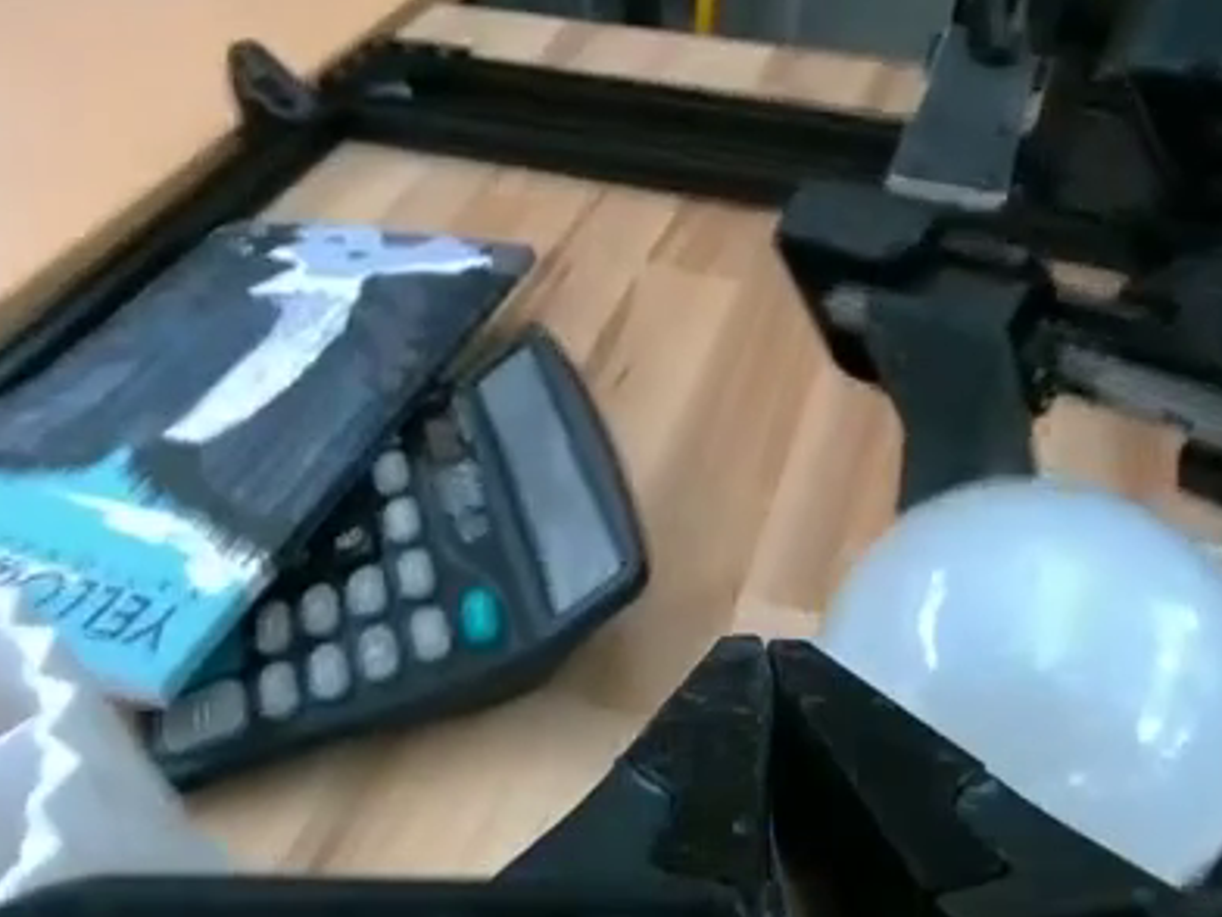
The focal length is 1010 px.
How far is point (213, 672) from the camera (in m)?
0.27
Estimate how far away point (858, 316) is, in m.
0.20
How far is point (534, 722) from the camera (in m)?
0.28
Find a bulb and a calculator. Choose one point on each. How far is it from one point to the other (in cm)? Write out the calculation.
Bulb: pixel (1039, 619), depth ≈ 12.1 cm
Calculator: pixel (469, 566), depth ≈ 27.9 cm
Gap across the image ≈ 9.6 cm
Depth gap = 27.9 - 12.1 = 15.8 cm
Distance = sqrt(gap across the image^2 + depth gap^2) = sqrt(9.6^2 + 15.8^2) = 18.5 cm
